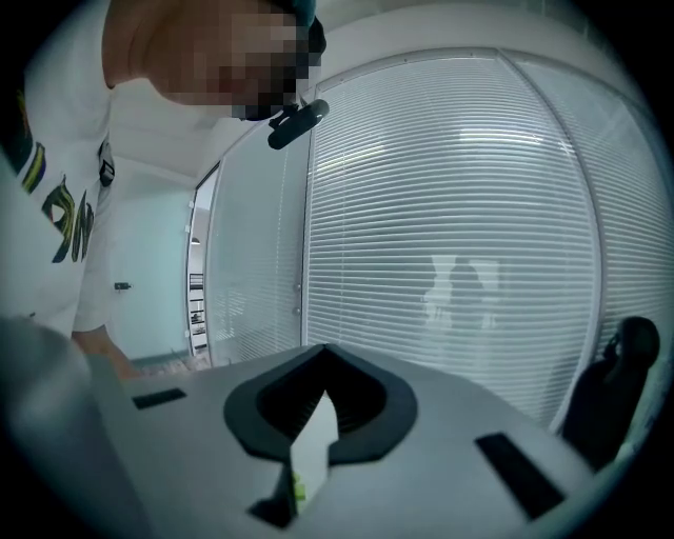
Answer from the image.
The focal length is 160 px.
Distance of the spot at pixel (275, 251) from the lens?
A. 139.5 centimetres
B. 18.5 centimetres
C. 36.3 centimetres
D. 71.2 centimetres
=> D
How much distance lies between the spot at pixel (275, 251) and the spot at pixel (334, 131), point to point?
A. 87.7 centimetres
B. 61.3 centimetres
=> B
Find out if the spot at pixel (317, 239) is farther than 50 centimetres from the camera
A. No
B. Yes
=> B
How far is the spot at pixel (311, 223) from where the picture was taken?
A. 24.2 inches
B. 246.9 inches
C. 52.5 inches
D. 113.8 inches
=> A
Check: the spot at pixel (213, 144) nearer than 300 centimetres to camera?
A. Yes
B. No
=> A
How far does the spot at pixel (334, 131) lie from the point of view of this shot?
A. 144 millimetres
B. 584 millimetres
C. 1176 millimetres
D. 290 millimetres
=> B
